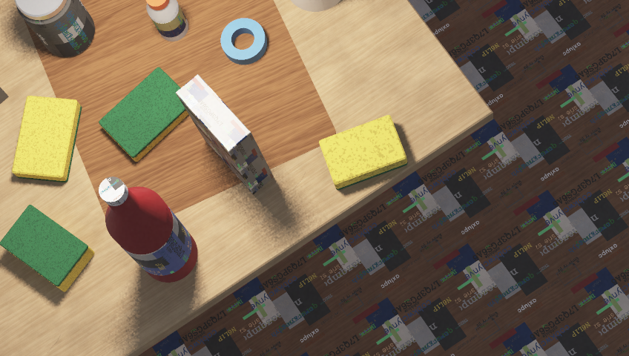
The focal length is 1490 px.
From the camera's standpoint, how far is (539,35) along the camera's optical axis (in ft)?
9.680

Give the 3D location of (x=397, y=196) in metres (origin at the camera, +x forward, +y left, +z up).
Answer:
(2.890, -0.160, -0.037)

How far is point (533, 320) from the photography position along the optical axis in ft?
9.137

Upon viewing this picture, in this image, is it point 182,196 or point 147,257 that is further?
point 182,196

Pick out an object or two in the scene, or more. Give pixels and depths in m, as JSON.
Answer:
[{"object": "sponge", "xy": [47, 139], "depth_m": 2.019}]

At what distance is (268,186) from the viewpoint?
1987mm

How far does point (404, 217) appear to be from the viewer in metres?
2.875

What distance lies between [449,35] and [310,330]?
65.1cm

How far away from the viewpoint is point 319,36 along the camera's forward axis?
6.699 ft

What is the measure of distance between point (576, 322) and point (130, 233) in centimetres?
124.4

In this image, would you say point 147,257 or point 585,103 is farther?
point 585,103

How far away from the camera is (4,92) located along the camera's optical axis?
205.8 centimetres

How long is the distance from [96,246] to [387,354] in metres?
0.945

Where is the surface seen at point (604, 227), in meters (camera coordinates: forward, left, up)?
(2.820, -0.548, -0.093)

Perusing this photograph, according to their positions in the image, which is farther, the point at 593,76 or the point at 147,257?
the point at 593,76

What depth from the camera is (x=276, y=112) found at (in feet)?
6.617

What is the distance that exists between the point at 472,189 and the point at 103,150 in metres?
1.032

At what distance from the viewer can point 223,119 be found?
71.80 inches
